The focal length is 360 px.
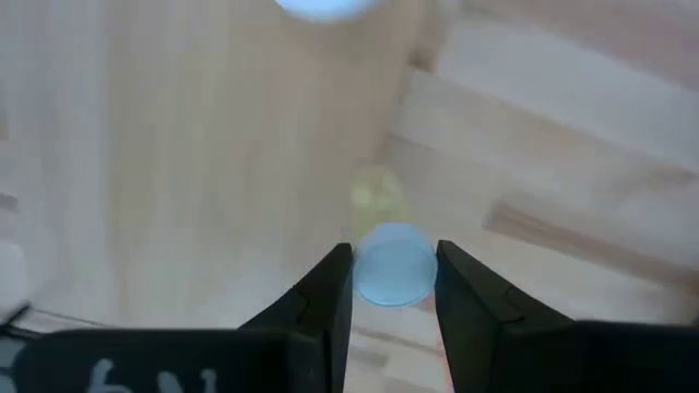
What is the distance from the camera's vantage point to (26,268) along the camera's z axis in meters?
0.221

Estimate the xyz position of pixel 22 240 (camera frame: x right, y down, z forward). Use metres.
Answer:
(-0.199, 0.026, 0.212)

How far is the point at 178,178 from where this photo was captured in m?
0.197

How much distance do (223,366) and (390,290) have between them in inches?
2.73

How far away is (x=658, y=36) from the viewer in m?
0.207

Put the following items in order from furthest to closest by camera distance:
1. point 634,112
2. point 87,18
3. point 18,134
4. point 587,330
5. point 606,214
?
point 606,214, point 634,112, point 18,134, point 87,18, point 587,330

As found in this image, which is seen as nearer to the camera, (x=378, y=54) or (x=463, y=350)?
(x=463, y=350)

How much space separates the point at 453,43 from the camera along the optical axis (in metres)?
0.208

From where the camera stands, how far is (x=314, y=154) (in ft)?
0.627

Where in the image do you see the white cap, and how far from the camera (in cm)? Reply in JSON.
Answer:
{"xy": [393, 272], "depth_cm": 9.9}

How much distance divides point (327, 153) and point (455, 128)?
0.092 metres

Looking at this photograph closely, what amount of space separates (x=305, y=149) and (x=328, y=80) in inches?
1.48

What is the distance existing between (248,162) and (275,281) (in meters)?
0.081

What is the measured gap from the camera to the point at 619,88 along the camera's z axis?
0.220 metres

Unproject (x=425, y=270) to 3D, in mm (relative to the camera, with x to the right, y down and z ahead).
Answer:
(20, 20, 99)

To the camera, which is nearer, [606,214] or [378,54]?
[378,54]

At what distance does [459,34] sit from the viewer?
206mm

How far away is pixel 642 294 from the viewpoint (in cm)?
29.3
